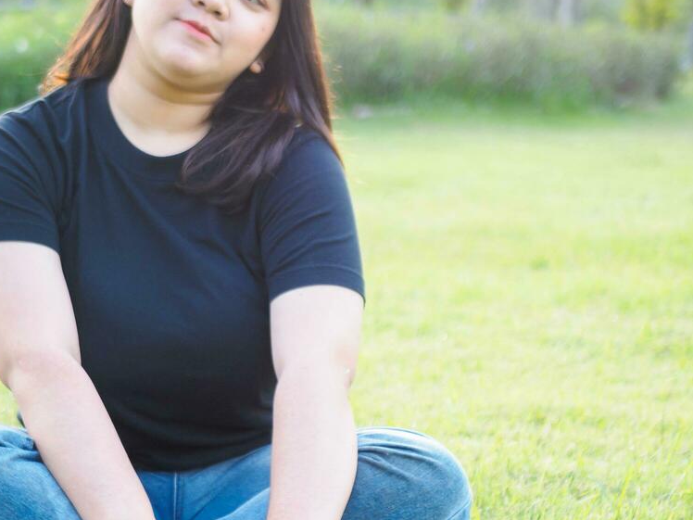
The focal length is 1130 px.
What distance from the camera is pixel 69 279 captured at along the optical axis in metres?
2.01

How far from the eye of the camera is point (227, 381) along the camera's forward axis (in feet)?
6.58

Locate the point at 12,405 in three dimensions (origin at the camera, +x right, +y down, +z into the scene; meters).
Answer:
(-0.97, 0.42, 3.23)

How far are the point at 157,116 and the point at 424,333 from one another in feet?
7.50

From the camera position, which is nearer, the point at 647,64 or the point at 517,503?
the point at 517,503

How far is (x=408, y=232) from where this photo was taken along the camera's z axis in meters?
6.17

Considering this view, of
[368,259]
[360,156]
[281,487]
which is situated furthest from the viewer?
[360,156]

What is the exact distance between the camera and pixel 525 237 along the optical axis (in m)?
6.06

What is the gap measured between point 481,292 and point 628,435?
1799 mm

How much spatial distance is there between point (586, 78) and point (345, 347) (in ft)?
44.9

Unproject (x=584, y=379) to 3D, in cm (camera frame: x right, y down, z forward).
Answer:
(76, 38, 364)

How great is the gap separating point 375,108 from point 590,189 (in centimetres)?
567

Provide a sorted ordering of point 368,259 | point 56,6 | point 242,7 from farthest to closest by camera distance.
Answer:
point 56,6
point 368,259
point 242,7

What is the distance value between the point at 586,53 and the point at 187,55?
13.8 metres

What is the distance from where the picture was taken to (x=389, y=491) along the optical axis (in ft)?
6.21

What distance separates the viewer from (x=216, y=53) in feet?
6.65

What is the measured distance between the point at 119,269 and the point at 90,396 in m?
0.27

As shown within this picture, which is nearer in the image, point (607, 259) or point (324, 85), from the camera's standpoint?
point (324, 85)

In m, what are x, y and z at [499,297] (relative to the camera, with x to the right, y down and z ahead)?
(0.65, 0.16, 4.78)

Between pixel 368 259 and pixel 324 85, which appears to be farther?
pixel 368 259

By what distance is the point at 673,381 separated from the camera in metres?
3.62

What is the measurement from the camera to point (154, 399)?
2.00 meters

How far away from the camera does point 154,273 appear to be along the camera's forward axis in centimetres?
199
